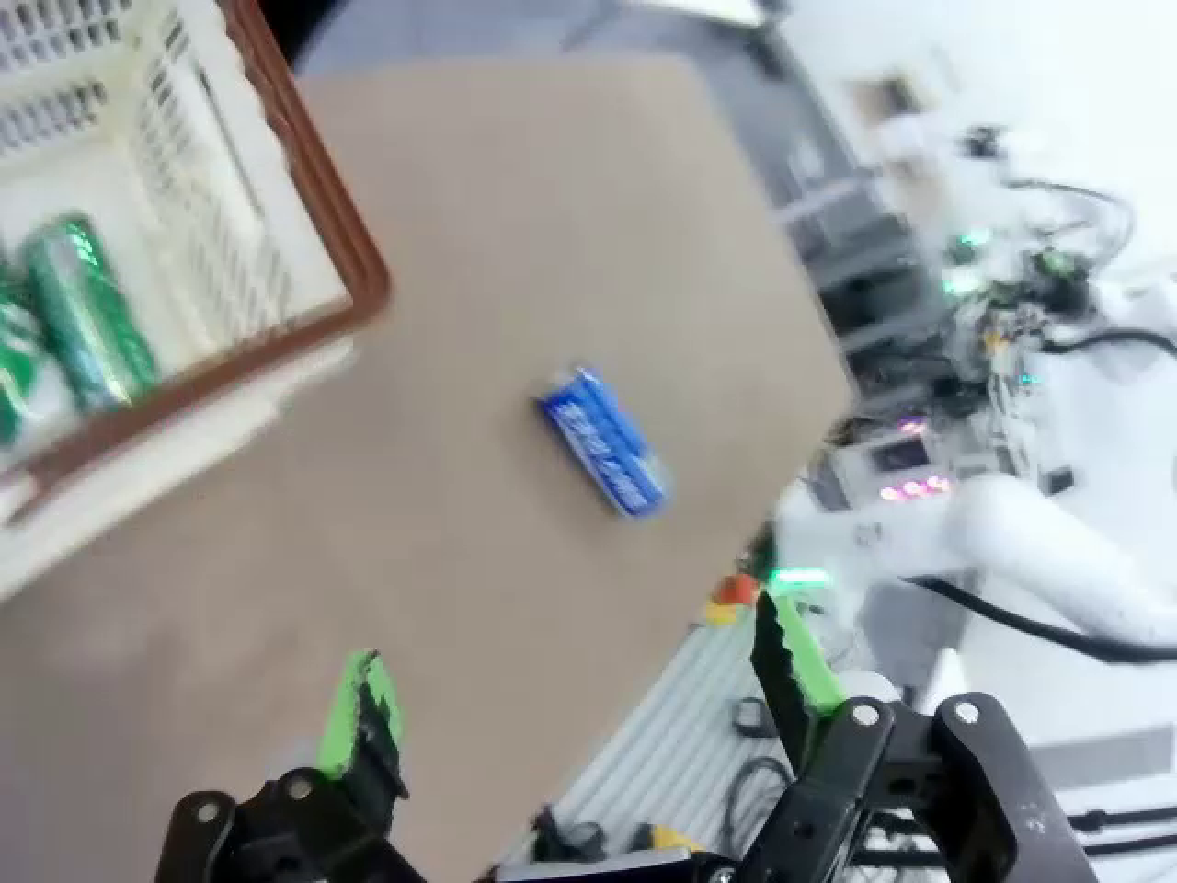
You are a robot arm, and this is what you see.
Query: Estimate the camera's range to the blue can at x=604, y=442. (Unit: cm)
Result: 54.7
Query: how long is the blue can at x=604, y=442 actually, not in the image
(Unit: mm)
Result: 134
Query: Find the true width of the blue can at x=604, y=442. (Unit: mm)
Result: 54
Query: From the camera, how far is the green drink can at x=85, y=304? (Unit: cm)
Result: 27.6
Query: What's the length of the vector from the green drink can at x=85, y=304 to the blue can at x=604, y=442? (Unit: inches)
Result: 15.7
